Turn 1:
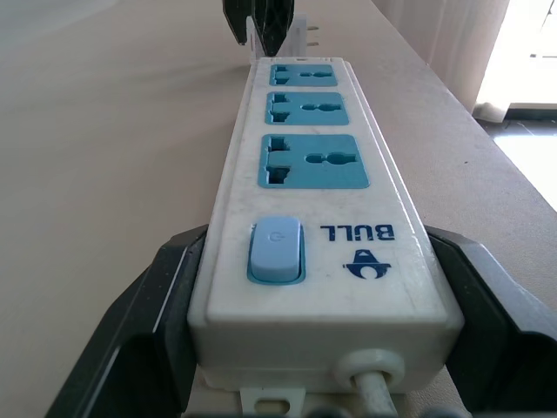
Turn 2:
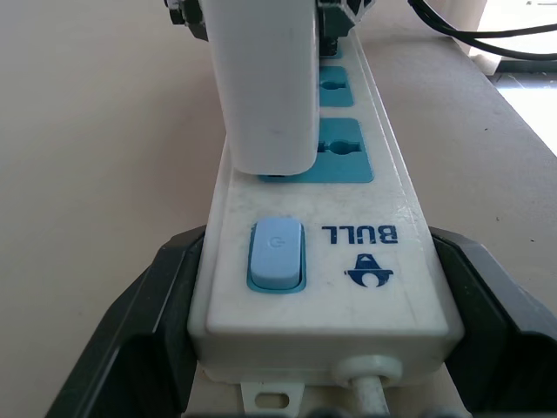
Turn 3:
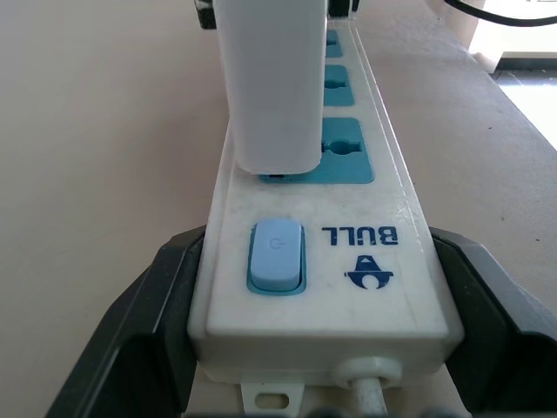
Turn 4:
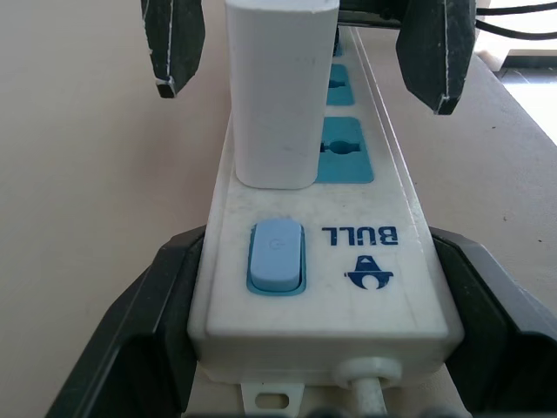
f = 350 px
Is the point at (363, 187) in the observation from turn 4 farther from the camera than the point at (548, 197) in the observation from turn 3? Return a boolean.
false
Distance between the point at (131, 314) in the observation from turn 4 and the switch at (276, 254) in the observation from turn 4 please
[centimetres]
3.2 cm
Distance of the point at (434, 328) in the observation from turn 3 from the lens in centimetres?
6.8 cm
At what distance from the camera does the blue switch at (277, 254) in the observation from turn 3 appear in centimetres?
7.8 cm
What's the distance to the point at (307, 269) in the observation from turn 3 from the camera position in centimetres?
7.9 cm
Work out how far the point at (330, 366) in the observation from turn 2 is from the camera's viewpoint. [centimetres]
7.7 cm
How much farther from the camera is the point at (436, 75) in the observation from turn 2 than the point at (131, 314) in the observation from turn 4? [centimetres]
14.2 cm
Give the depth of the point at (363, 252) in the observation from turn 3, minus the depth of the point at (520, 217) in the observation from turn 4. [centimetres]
-4.7 cm
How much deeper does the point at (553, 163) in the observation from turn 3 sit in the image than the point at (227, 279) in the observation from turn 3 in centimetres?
7.3 cm
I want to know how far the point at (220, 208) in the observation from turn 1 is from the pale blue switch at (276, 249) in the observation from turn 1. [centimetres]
2.7 cm
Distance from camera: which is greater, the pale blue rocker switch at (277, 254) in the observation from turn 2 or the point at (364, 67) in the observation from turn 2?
the point at (364, 67) in the observation from turn 2
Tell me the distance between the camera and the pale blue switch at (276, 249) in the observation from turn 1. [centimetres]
7.5 cm
